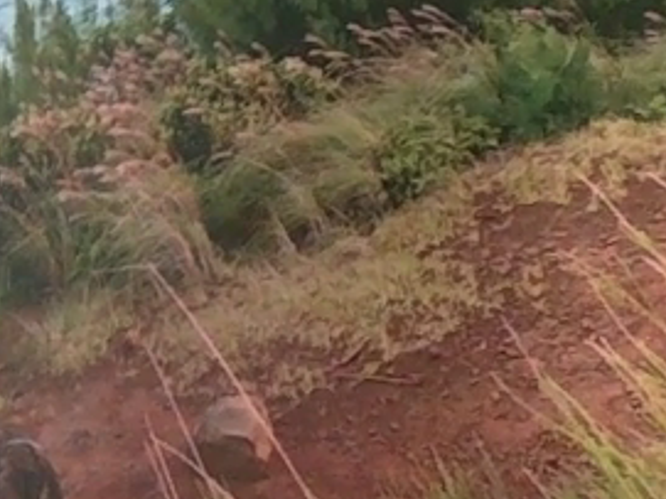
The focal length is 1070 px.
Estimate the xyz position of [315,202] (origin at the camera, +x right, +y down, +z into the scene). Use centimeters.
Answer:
(-0.2, -0.5, 11.7)

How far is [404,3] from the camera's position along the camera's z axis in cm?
11.7

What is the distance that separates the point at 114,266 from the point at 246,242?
0.018 meters

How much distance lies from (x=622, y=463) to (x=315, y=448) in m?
0.032

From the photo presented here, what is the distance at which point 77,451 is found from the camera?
4.92 inches

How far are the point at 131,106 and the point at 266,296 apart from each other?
31mm

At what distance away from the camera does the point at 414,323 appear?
0.109m

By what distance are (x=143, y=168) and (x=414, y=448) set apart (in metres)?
0.048

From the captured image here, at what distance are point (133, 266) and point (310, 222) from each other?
0.024 metres

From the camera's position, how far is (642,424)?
0.098 m

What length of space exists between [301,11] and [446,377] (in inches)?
1.78

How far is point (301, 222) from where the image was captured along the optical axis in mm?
117

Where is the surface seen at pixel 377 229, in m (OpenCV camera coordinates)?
(0.005, -0.002, 0.113)

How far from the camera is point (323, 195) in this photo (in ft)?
0.383

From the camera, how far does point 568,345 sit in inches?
4.02

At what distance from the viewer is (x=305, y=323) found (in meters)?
0.115

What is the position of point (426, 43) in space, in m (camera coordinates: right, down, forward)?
(0.010, -0.022, 0.115)

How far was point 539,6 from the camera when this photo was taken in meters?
0.110
